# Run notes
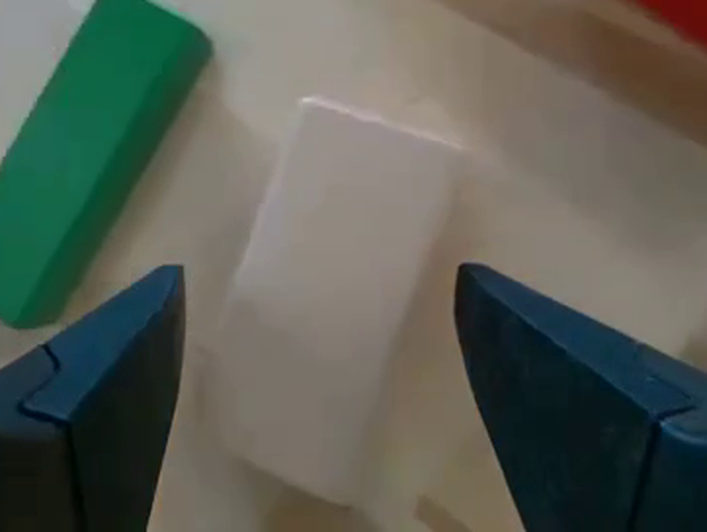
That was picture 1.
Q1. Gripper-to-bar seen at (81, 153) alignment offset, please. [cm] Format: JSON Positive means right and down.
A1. {"right_cm": -5, "down_cm": -1}

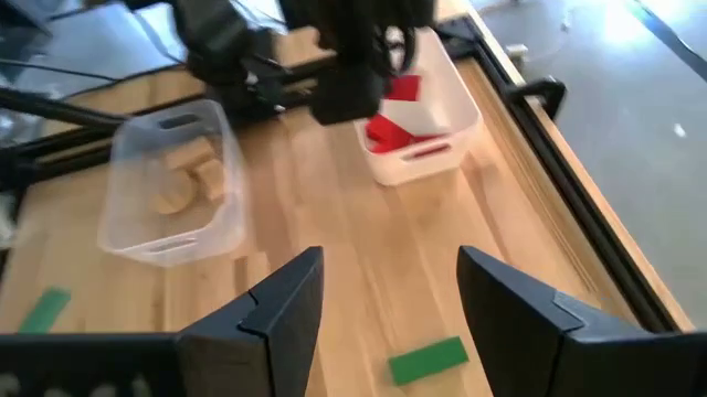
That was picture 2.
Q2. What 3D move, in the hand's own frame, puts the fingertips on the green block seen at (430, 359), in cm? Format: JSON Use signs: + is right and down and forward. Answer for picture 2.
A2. {"right_cm": 6, "down_cm": 22, "forward_cm": 18}

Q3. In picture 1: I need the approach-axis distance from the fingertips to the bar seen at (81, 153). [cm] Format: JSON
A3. {"result_cm": 3}

